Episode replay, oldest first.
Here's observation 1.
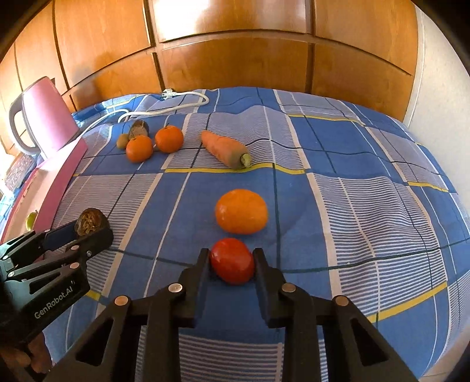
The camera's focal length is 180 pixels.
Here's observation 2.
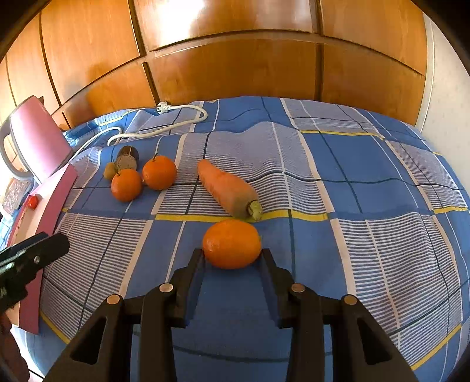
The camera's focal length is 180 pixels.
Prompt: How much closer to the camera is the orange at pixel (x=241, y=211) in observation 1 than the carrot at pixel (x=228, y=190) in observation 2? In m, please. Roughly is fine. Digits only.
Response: 0.02

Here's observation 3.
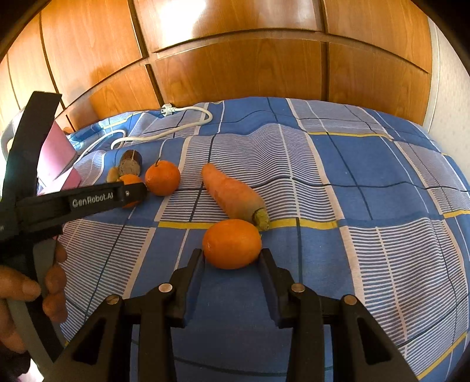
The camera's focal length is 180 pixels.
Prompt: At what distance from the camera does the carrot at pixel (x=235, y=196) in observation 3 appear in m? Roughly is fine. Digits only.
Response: 0.14

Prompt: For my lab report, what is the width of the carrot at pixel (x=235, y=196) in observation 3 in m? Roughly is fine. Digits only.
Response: 0.03

